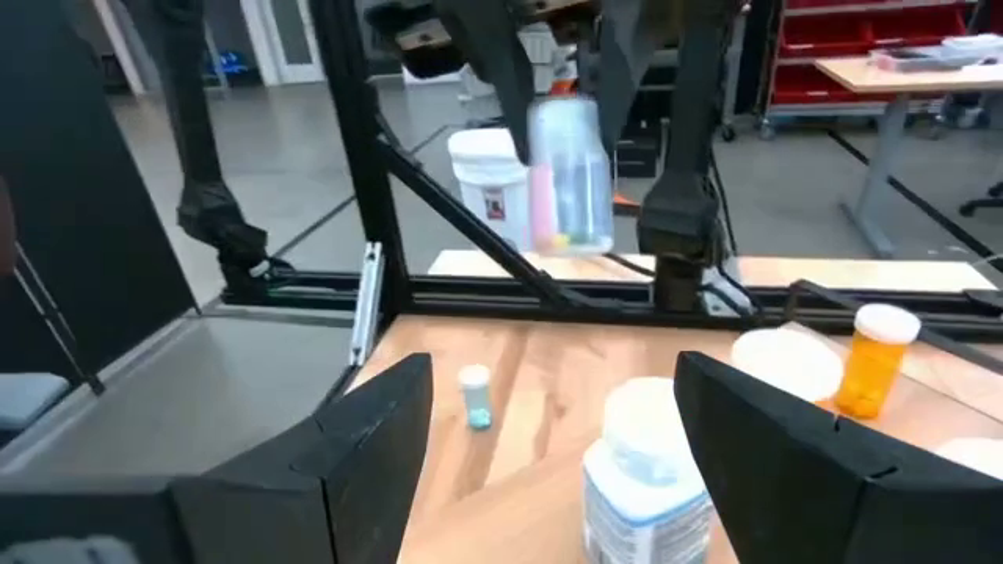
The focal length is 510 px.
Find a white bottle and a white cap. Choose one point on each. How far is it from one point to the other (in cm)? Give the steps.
White bottle: at (649, 509), depth ≈ 17.7 cm
White cap: at (886, 323), depth ≈ 25.4 cm
Difference across the image ≈ 15.5 cm
Depth difference = 25.4 − 17.7 = 7.7 cm
Distance = √(difference across the image² + depth difference²) = √(15.5² + 7.7²) = 17.3 cm
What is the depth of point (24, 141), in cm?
163.3
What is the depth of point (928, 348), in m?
0.529
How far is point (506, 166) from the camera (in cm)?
222.7
